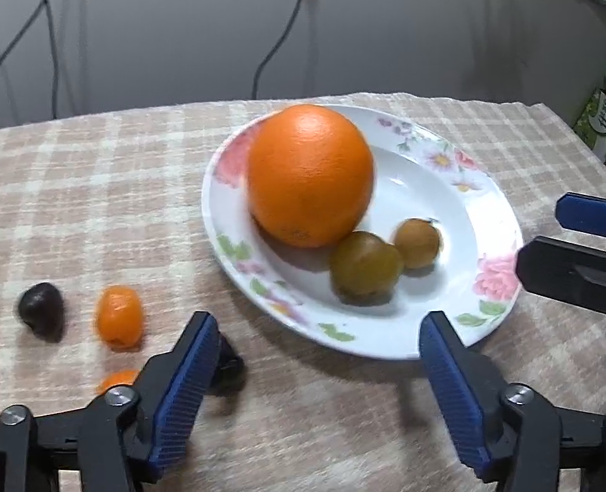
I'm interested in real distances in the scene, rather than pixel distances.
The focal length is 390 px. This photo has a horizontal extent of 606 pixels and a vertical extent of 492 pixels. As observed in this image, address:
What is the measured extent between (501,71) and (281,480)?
0.651 m

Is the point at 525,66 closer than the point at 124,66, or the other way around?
the point at 124,66

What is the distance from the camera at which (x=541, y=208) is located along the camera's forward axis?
279 millimetres

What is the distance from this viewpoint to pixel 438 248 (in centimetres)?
19.6

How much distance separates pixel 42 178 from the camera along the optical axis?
0.702ft

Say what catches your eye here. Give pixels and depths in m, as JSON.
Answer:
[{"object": "flowered plate", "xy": [479, 203], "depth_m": 0.226}]

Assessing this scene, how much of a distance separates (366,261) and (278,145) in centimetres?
6.6

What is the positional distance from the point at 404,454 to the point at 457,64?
0.549 m

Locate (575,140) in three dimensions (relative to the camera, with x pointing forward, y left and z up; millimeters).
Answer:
(371, -327, 121)

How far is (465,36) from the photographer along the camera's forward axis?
474mm

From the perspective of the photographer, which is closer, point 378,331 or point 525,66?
point 378,331

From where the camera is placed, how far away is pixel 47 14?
298 millimetres

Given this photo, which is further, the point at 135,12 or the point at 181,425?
the point at 135,12

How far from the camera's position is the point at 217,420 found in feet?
0.492

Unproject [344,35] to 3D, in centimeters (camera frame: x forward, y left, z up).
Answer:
(43.5, -5.0, 26.3)

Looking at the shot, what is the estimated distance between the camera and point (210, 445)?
142 mm

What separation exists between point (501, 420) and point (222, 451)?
0.374ft

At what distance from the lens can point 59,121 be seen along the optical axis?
0.250 meters
